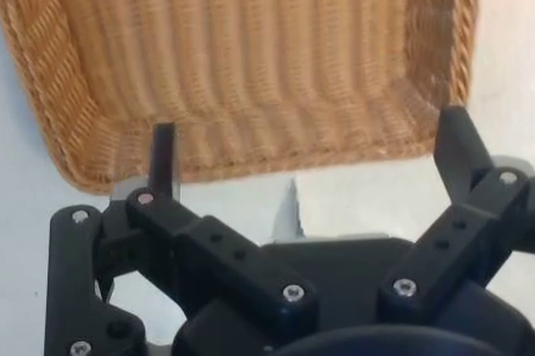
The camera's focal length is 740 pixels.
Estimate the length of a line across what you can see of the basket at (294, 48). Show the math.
Physical size ≈ 29.7 cm
Opposite edges: (18, 69), (473, 37)
Size in the image = √((473 - 18)² + (69 - 37)²) = 456 px
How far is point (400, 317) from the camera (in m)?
0.129
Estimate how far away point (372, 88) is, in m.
0.562
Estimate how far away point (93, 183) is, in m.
0.556
